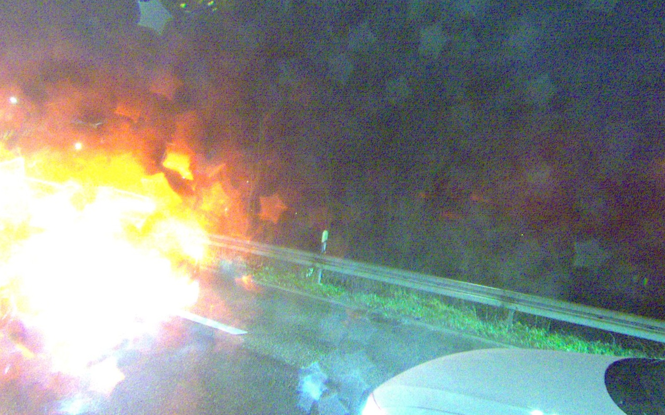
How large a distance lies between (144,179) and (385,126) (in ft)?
38.7

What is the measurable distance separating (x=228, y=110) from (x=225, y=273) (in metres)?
7.38

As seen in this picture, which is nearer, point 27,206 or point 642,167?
point 27,206

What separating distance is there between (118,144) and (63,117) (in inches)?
552

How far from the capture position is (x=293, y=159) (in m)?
17.9

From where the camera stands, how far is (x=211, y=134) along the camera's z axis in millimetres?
17962

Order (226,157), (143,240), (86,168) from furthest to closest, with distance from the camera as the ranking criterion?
(86,168) > (226,157) > (143,240)

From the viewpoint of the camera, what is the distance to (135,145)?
21.9 m

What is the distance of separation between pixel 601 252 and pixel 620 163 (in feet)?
17.7

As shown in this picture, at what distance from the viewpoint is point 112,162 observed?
22.5 metres

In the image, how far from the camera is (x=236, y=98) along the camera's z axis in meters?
16.4

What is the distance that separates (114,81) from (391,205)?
29.8m

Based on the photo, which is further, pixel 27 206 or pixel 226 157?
pixel 226 157

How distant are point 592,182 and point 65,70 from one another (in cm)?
3616

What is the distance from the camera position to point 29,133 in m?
40.0

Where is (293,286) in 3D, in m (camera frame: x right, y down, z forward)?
(-0.82, 1.61, 9.90)

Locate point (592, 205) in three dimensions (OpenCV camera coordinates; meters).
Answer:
(13.22, -0.11, 23.50)

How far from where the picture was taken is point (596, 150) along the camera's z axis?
25.4m

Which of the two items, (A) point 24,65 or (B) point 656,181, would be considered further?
(A) point 24,65

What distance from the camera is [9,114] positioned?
34288 millimetres

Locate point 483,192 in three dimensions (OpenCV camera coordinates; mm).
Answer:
(4623, -428, 14303)

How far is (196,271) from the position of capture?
17.0 feet

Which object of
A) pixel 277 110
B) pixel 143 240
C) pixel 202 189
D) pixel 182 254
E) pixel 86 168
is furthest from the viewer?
pixel 86 168
